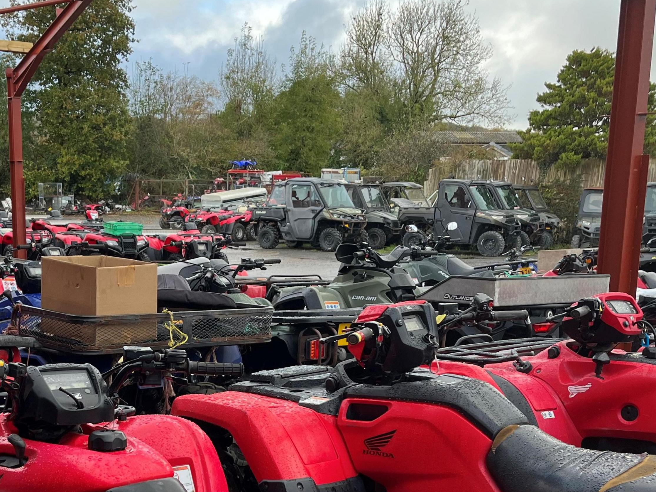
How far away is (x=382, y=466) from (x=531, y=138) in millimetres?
24755

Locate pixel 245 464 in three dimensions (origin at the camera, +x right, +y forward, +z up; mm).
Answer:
(-365, 3354, -958)

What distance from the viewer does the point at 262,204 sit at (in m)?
23.3

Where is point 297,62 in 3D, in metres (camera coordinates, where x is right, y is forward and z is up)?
(-1.65, 40.19, 9.73)

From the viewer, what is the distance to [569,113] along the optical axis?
25737mm

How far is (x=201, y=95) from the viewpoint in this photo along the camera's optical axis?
39076mm

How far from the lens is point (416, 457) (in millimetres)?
2915

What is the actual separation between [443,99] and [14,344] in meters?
31.6

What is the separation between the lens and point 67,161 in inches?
1278

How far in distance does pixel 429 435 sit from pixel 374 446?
0.29 metres

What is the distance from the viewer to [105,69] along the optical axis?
108 feet

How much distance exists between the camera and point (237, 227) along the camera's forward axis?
2216cm

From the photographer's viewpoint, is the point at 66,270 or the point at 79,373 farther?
the point at 66,270

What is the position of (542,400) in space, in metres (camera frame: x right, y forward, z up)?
(1.02, 3.86, -0.74)

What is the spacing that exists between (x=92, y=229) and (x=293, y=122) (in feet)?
80.6

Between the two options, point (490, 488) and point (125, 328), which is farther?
point (125, 328)

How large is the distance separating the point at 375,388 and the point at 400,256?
470cm

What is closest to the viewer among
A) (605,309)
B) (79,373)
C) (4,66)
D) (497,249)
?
(79,373)

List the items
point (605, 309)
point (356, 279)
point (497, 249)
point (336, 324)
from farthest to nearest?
point (497, 249) → point (356, 279) → point (336, 324) → point (605, 309)

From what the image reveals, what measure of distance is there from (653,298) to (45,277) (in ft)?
17.8

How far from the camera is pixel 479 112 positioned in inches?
1309

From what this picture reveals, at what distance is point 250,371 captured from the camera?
20.4ft

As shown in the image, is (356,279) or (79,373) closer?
(79,373)
